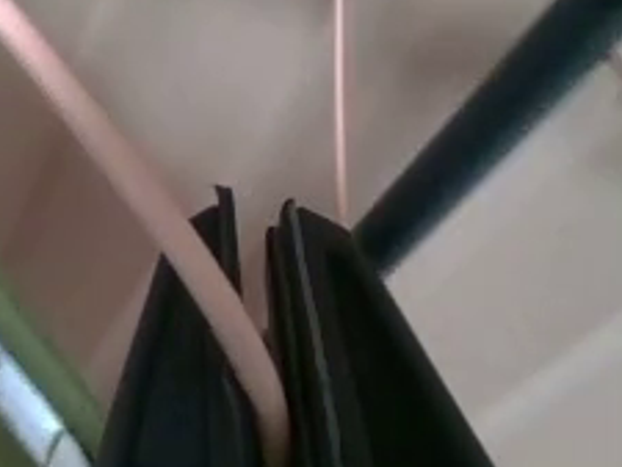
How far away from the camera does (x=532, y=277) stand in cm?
71.3

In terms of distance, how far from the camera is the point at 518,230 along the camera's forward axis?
2.207 feet

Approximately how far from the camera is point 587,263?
0.69 metres

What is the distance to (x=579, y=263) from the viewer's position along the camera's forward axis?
27.36 inches

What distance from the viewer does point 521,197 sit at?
647 mm
